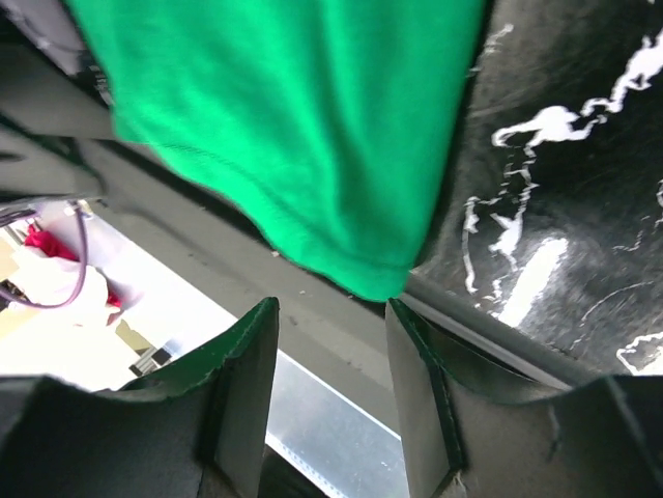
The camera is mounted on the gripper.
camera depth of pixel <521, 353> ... 0.168 m
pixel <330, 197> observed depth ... 0.138 m
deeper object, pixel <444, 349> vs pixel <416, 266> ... pixel <416, 266>
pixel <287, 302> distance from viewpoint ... 0.260 m
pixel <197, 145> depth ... 0.154 m
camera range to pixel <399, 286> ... 0.154 m
